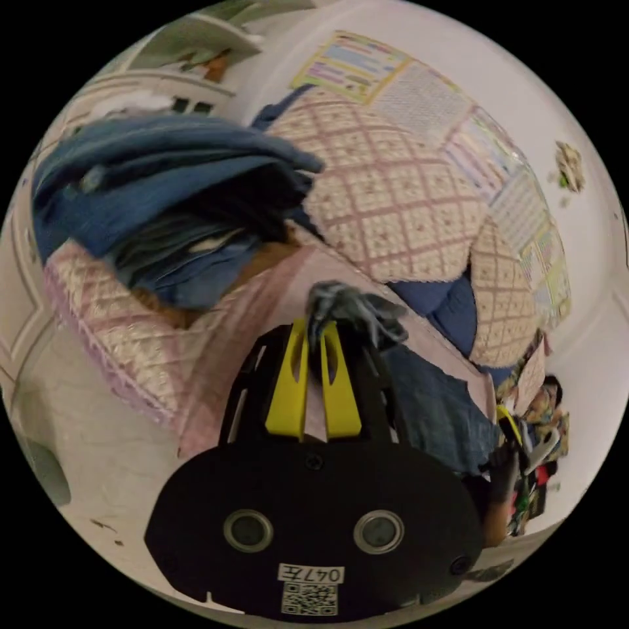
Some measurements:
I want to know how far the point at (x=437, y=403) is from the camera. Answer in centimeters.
Around 73.4 centimeters.
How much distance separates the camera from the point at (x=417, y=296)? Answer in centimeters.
Depth: 120.7 centimeters.
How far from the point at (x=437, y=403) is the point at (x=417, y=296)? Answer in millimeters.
It's about 761 millimeters.
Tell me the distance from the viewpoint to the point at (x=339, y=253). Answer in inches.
44.2 inches.
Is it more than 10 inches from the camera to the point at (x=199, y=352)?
Yes
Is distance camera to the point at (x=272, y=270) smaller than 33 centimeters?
No
